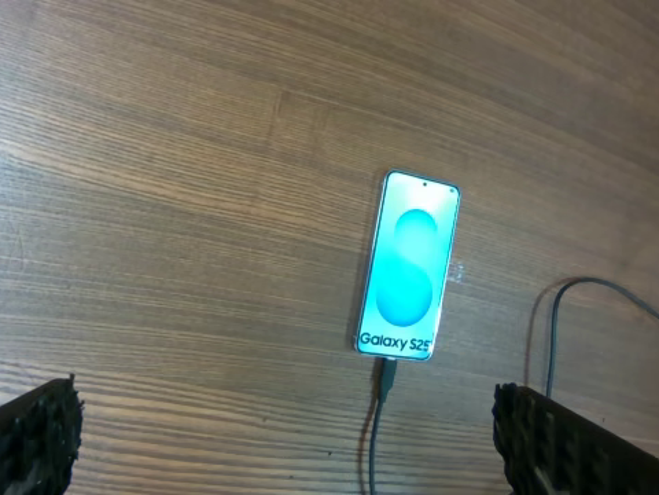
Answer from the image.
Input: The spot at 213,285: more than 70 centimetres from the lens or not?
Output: No.
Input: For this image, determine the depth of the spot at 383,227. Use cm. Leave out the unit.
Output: 35.5
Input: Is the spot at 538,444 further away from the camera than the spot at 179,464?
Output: No.
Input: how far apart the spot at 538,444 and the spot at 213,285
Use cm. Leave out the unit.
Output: 25.7
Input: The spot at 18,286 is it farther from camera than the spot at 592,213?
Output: No.
